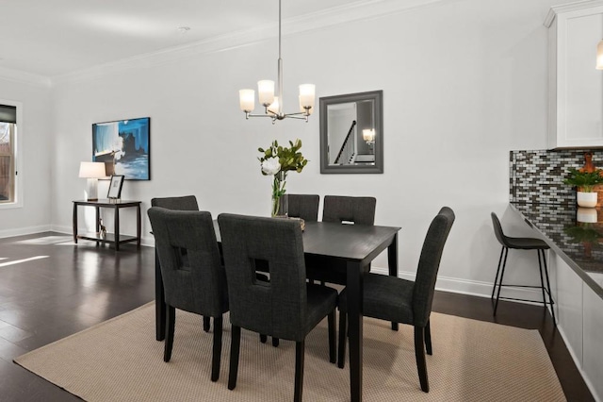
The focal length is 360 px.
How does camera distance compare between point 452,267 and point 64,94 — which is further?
point 64,94

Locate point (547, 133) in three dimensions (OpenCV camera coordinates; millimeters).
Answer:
(2078, -568, 3074)

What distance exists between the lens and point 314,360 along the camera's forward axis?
2250 millimetres

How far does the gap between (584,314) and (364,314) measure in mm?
1265

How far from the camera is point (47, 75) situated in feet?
21.3

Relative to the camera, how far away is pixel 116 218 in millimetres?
5262

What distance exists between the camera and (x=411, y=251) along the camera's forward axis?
3.73m

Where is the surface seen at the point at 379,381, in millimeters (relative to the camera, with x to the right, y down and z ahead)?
(427, 992, 2004)

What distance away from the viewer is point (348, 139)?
12.9 feet

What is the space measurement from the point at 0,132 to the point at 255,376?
6769 mm

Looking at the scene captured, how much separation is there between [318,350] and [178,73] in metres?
4.36

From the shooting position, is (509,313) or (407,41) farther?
(407,41)

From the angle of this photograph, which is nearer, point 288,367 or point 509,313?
point 288,367

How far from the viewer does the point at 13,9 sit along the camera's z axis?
154 inches

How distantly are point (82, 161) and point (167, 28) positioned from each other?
10.5 ft

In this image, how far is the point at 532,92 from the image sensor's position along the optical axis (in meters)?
3.13

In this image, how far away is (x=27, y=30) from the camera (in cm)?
449

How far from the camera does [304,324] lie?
5.69ft

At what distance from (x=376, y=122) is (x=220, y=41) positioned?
2.43 meters

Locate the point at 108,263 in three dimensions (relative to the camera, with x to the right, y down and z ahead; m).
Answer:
(-2.39, 0.78, 4.52)

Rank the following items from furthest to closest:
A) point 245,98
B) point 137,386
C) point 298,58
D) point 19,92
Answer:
point 19,92
point 298,58
point 245,98
point 137,386

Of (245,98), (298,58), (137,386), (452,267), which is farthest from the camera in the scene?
(298,58)

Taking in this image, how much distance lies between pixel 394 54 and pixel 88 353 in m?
3.61
